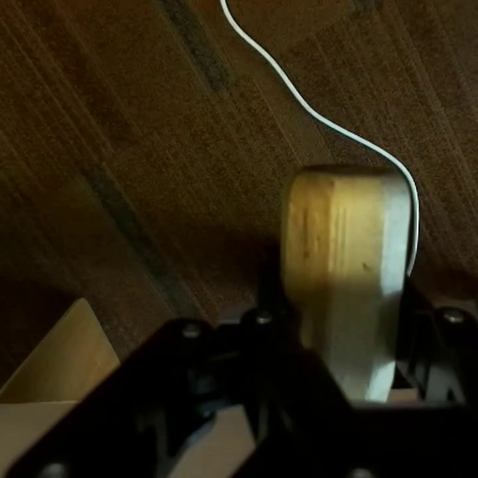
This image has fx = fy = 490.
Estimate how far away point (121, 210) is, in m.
0.997
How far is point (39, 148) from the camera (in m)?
0.951
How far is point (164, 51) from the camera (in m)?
0.927
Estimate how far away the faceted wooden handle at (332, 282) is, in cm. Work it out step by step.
True size ≈ 3.5 cm
Opposite edges: (281, 278), (402, 288)
Size in the image = √((402 − 281)² + (288 − 278)²) = 121 px
Distance from the camera = focal length × true size / size in the image = 490 × 3.5 / 121 = 14.2 cm
